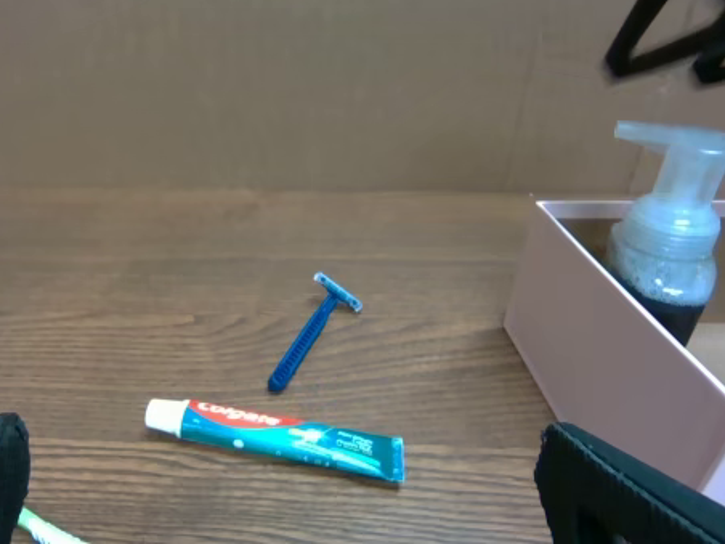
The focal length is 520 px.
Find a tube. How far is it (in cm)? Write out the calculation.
Pixel: (212, 424)
Edges: (146, 409), (402, 461)
Size in pixels = sqrt((402 - 146)^2 + (461 - 409)^2) = 261 px
True size: about 14.4 cm
Depth = focal length * true size / size in pixels = 520 * 14.4 / 261 = 28.7 cm
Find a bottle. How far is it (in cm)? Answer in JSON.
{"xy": [661, 244], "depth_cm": 26.2}
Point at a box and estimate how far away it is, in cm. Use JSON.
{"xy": [693, 406], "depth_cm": 20.4}
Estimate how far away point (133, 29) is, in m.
0.530
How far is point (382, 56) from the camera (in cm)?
53.7
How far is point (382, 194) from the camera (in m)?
0.603
